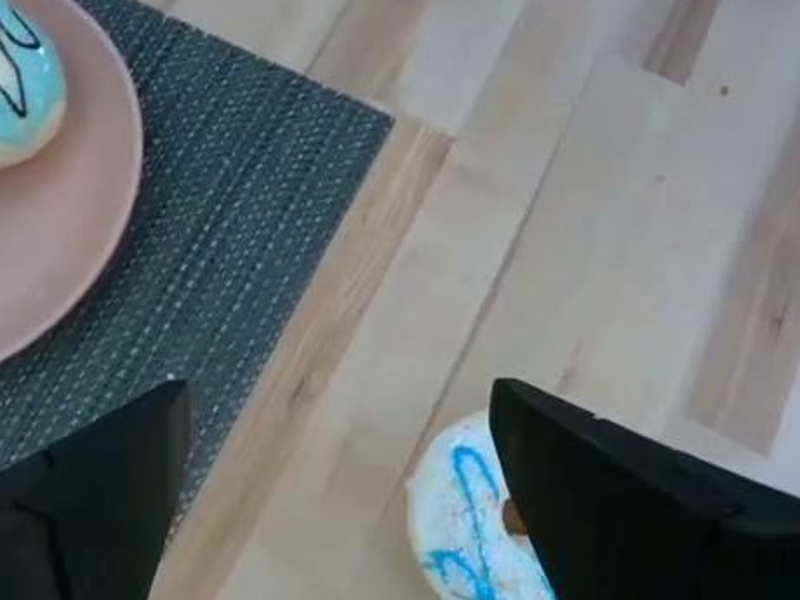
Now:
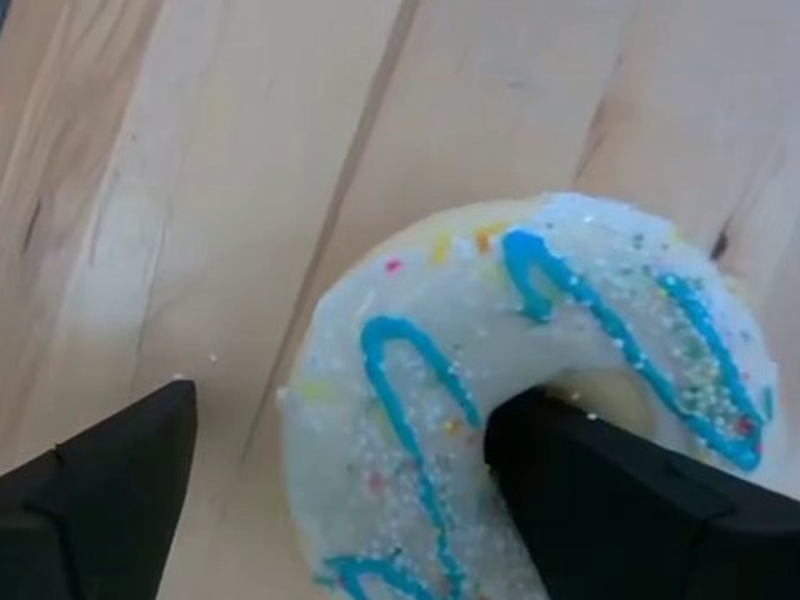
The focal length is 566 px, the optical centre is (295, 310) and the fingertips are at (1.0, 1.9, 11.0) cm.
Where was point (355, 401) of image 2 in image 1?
[448, 479]
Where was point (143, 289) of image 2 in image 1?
[346, 424]
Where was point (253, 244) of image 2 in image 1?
[398, 409]
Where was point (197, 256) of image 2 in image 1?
[373, 413]
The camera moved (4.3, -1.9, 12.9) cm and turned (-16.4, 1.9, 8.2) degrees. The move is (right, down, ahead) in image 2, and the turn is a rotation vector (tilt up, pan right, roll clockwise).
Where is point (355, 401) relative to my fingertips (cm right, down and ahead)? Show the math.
Same point in image 1: (448, 479)
Lens distortion: small
With the camera's turn undone = (448, 479) rotated by (16.4, -1.9, -8.2) degrees = (433, 291)
Shift in y = 291 − 401 = -110 px
Pixels from centre = 291 − 310 = -19 px
Depth = (focal length × move down − pixels from centre × move ahead) ÷ shift = (566 × (-1.9) − (-19) × 12.9) ÷ (-110) = (-1075.4 − (-245.1)) ÷ (-110) = -830.3 ÷ (-110) = 7.5 cm
Right of the camera = (x − centre x) × depth ÷ focal length = (355 − 295) × 7.5 ÷ 566 = 0.8 cm
Down from the camera = (y − centre y) × depth ÷ focal length = (401 − 310) × 7.5 ÷ 566 = 1.2 cm
From the fingertips = (right, down, depth) − fingertips = (0.8, 1.2, 7.5) − (1.0, 1.9, 11.0) = (-0.2, -0.7, -3.5) cm
Would closing now pinch that exact spot? maybe
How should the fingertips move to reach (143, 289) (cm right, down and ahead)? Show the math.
Same point in image 1: (346, 424)
Lens distortion: small
With the camera's turn undone = (346, 424) rotated by (16.4, -1.9, -8.2) degrees = (330, 254)
Shift in x = 330 − 143 = 187 px
Pixels from centre = 330 − 295 = 35 px
Depth = (focal length × move right − pixels from centre × move ahead) ÷ shift = (566 × 4.3 − 35 × 12.9) ÷ 187 = (2433.8 − 451.5) ÷ 187 = 1982.3 ÷ 187 = 10.6 cm
Right of the camera = (x − centre x) × depth ÷ focal length = (143 − 295) × 10.6 ÷ 566 = -2.8 cm
Down from the camera = (y − centre y) × depth ÷ focal length = (289 − 310) × 10.6 ÷ 566 = -0.4 cm
From the fingertips = (right, down, depth) − fingertips = (-2.8, -0.4, 10.6) − (1.0, 1.9, 11.0) = (-3.8, -2.3, -0.4) cm
Would closing now pinch that exact spot? no
